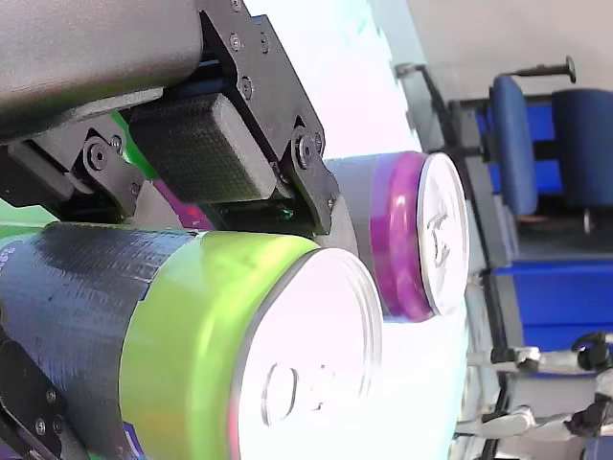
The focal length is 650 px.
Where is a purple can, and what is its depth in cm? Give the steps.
Pixel: (405, 196)
Edges: (387, 154), (445, 314)
Span in the image = √((445 - 387)² + (314 - 154)²) = 170 px
Actual span ≈ 5.4 cm
Distance from the camera = focal length · actual span / span in the image = 650 · 5.4 / 170 = 20.6 cm
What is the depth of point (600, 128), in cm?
198.0
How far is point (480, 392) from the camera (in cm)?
300.9
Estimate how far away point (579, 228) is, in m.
2.816
